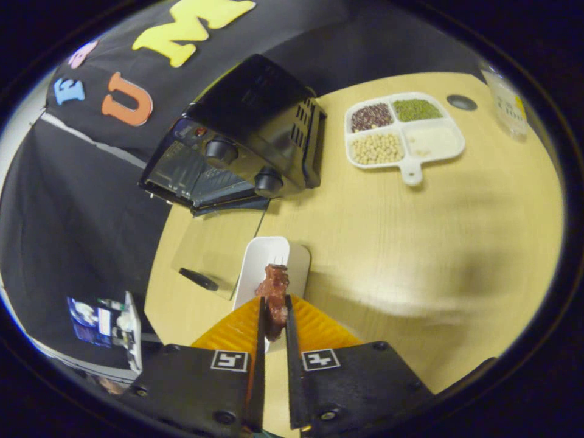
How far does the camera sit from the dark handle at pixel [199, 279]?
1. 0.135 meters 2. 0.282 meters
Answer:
2.
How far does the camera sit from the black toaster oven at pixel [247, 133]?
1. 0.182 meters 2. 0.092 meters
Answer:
1.
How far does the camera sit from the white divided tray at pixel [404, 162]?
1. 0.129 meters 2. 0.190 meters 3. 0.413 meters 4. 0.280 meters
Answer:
2.
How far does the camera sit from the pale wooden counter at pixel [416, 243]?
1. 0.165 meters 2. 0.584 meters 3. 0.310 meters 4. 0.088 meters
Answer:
1.
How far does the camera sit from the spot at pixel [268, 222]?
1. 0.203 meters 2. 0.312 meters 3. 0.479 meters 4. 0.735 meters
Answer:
2.
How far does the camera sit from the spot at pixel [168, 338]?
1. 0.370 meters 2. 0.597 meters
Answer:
1.
